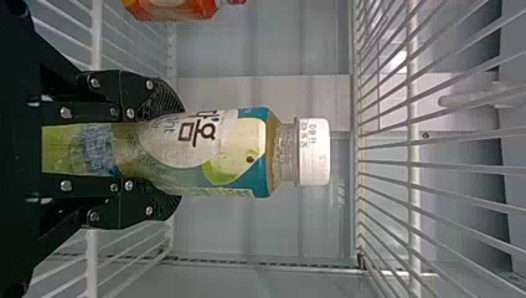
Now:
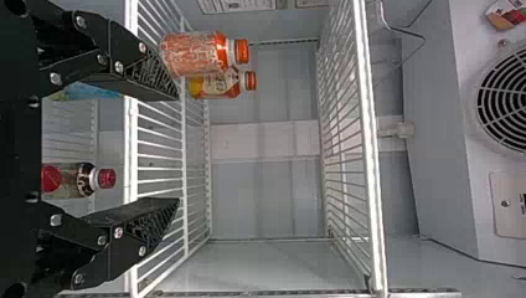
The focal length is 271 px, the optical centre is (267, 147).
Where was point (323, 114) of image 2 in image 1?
[358, 67]
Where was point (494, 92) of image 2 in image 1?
out of view
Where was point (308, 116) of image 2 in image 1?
[334, 68]
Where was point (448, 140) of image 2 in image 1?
out of view
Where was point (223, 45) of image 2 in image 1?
out of view
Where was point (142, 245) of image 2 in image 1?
on the gripper
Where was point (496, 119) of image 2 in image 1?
out of view
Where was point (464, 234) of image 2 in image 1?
out of view
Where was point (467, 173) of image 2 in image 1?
out of view
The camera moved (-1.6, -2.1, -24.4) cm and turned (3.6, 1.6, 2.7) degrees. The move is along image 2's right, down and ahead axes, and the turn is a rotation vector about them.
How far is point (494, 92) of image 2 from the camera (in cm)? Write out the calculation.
Same point in image 1: out of view, so can't triangulate
Depth ≈ 41.2 cm
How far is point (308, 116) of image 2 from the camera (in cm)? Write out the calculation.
Same point in image 1: (334, 68)
Lens distortion: small
With the camera's turn undone = (334, 68) rotated by (-3.6, -1.6, -2.7) degrees = (322, 84)
Shift in y = 84 − 116 = -32 px
Pixels from centre = 84 − 147 = -63 px
Depth = (focal length × move down − pixels from centre × move ahead) ÷ shift = (271 × (-2.1) − (-63) × (-24.4)) ÷ (-32) = (-569.1 − 1537.2) ÷ (-32) = -2106.3 ÷ (-32) = 65.8 cm
